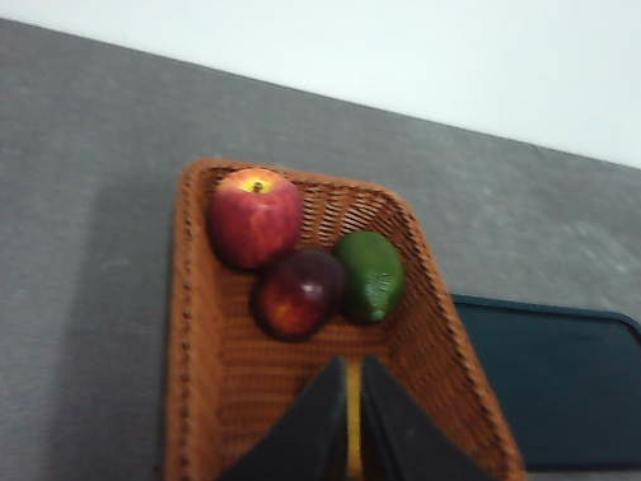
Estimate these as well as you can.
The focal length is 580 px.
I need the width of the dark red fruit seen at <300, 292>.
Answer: About 6.7 centimeters across.
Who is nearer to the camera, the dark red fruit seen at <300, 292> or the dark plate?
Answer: The dark red fruit, by the look of it.
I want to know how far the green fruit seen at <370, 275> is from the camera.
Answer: Somewhere near 41.8 centimeters.
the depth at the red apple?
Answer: Maybe 40.4 centimeters.
